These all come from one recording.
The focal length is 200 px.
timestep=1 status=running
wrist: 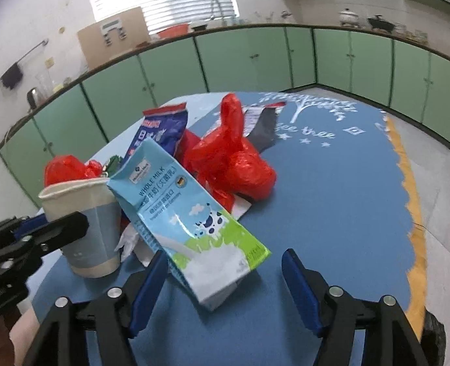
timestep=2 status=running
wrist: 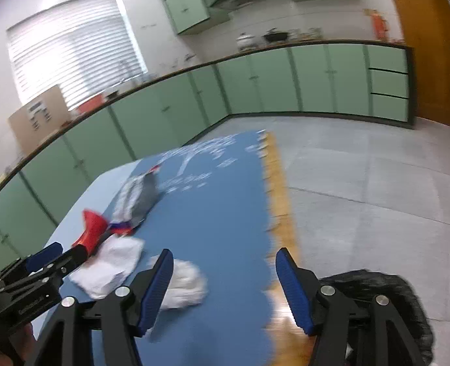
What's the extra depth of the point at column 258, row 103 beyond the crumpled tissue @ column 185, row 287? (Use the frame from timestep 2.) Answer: ~198.3 cm
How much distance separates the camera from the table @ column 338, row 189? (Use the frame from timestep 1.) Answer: ~16.9 cm
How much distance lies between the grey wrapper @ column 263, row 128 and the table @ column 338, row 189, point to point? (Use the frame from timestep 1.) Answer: ~10.9 cm
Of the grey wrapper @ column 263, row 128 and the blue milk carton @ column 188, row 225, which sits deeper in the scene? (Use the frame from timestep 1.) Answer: the grey wrapper
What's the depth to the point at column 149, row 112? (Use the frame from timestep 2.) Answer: ~162.3 cm
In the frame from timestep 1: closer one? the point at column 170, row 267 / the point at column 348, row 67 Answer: the point at column 170, row 267
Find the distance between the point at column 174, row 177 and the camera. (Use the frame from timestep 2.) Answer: ~38.4 cm
